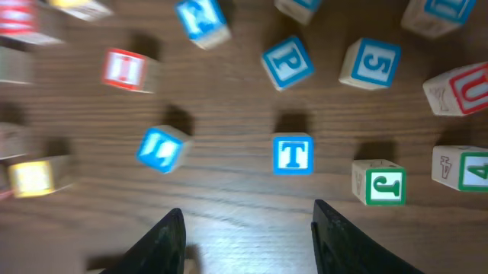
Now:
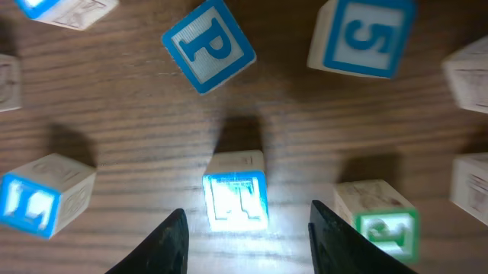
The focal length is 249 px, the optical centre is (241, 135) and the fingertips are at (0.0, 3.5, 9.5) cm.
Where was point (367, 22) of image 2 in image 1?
[376, 55]
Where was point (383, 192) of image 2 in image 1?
[385, 163]
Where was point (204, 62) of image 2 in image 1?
[285, 69]
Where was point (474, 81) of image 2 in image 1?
[440, 95]
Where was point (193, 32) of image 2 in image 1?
[280, 53]
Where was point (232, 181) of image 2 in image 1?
[291, 143]
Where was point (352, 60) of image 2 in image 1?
[367, 75]
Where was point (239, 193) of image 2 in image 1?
[295, 151]
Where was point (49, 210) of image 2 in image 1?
[171, 153]
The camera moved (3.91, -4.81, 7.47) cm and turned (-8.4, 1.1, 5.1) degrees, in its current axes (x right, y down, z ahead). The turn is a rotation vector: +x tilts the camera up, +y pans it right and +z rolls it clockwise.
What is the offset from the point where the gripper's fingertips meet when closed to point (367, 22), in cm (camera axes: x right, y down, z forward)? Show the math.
Match in image 1: (376, 55)
Lens distortion: small
With the camera's turn undone = (376, 55) rotated by (8.4, -1.1, -5.1) degrees = (369, 1)
Parallax in y = 1 - 22 = -21 px
Pixels from centre = 1 - 135 = -134 px
Depth = (focal length · move down - pixels from centre · move ahead) / parallax = (249 · (-4.81) - (-134) · 7.47) / (-21) = (-1197.69 - (-1000.98)) / (-21) = -196.71 / (-21) = 9.4 cm
Right of the camera = (x - centre x) · depth / focal length = (367 - 241) · 9.4 / 249 = 4.8 cm
Down from the camera = (y - centre y) · depth / focal length = (22 - 135) · 9.4 / 249 = -4.3 cm
Offset = (right, down, depth) - fingertips = (4.8, -4.3, 9.4) - (0.0, 3.5, 9.5) = (4.8, -7.8, -0.1) cm
Between the fingers? no
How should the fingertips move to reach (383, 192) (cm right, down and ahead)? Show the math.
Match in image 1: (385, 163)
Lens distortion: small
With the camera's turn undone = (385, 163) rotated by (8.4, -1.1, -5.1) degrees = (379, 114)
Parallax in y = 114 - 192 = -78 px
Pixels from centre = 114 - 135 = -21 px
Depth = (focal length · move down - pixels from centre · move ahead) / parallax = (249 · (-4.81) - (-21) · 7.47) / (-78) = (-1197.69 - (-156.87)) / (-78) = -1040.82 / (-78) = 13.3 cm
Right of the camera = (x - centre x) · depth / focal length = (383 - 241) · 13.3 / 249 = 7.6 cm
Down from the camera = (y - centre y) · depth / focal length = (192 - 135) · 13.3 / 249 = 3.0 cm
Offset = (right, down, depth) - fingertips = (7.6, 3.0, 13.3) - (0.0, 3.5, 9.5) = (7.6, -0.5, 3.8) cm
Between the fingers? no
